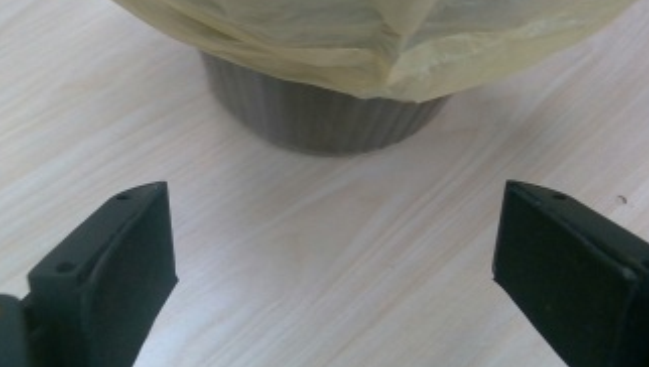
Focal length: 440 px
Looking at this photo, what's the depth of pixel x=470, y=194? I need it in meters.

0.268 m

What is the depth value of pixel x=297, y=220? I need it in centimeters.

25.1 cm

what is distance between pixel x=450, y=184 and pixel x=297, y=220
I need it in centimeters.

9.5 cm

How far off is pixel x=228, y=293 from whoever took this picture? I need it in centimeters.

23.2 cm

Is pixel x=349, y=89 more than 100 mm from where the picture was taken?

yes

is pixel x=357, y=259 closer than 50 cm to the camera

yes

